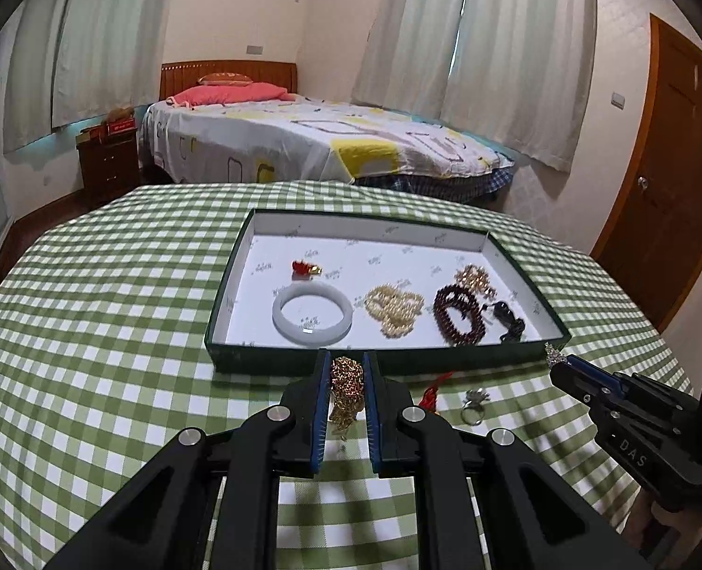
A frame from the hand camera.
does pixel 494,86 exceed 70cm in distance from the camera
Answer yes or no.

Yes

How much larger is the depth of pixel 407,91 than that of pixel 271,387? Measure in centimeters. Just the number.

144.2

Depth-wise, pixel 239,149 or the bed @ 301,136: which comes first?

bed @ 301,136

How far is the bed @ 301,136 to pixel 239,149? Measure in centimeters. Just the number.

27.6

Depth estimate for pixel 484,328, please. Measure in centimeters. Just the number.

26.1

